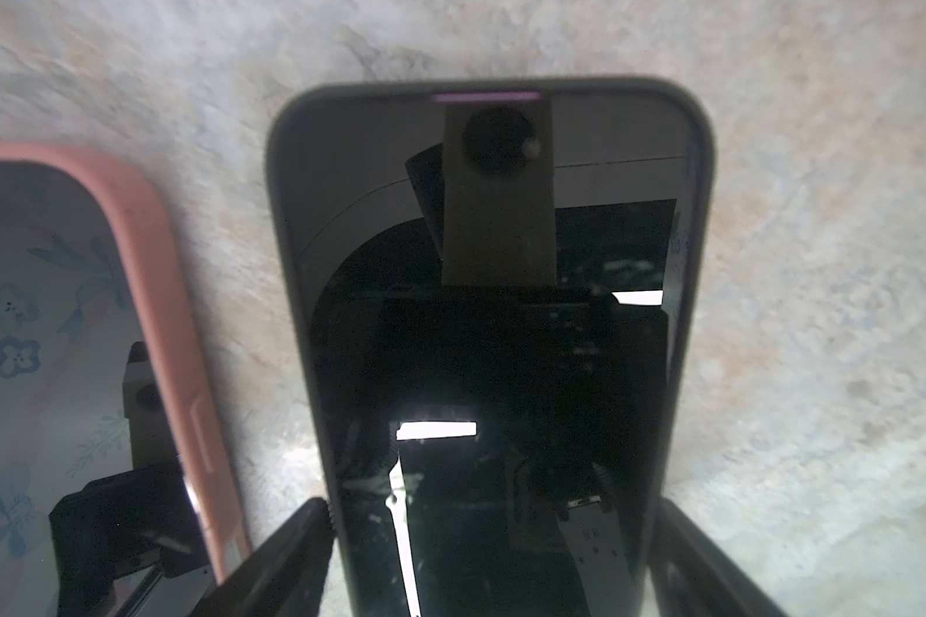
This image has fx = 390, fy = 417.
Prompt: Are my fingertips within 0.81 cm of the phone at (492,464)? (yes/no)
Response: no

